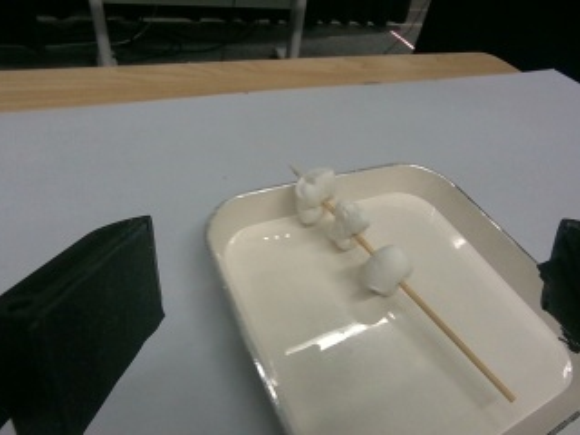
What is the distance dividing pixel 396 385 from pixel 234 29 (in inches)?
79.72

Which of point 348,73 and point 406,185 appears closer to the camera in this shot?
point 406,185

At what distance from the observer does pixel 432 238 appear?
22.1 centimetres

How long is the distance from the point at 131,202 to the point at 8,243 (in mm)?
56

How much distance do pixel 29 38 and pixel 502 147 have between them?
158.5 centimetres

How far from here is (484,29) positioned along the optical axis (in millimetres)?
1007

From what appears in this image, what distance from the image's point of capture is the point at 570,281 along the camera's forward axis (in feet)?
0.240

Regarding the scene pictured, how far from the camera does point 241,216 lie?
0.203m

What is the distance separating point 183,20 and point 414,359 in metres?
1.982

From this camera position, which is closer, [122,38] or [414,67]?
[414,67]

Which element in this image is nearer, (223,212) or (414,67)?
(223,212)

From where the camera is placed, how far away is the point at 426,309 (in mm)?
172

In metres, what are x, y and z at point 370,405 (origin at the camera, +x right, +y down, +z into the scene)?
(0.031, 0.073, 0.151)

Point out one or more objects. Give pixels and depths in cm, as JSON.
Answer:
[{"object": "wooden skewer", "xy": [446, 330], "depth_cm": 16.7}]

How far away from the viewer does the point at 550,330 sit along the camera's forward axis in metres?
0.183

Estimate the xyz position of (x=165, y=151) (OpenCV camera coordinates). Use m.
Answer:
(-0.076, -0.041, 0.247)

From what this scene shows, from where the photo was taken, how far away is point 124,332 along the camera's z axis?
0.077 meters

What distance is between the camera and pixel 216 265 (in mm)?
167
